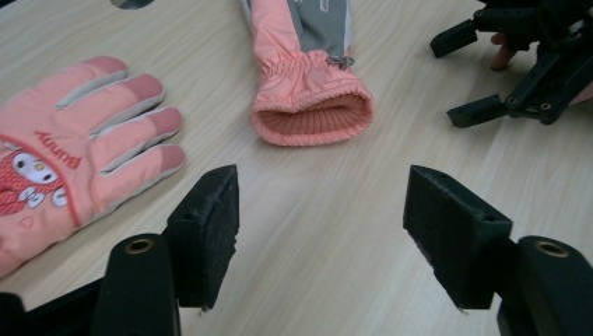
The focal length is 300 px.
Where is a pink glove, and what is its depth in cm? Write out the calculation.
Location: (83, 158)
Opposite edges: (27, 90), (102, 215)
Apparent size = √((102 − 27)² + (215 − 90)²) = 146 px
Actual size ≈ 9.8 cm
Distance = focal length × actual size ÷ apparent size = 300 × 9.8 ÷ 146 = 20.1 cm
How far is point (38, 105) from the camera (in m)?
0.200
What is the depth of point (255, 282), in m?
0.204
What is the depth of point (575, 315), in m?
0.048
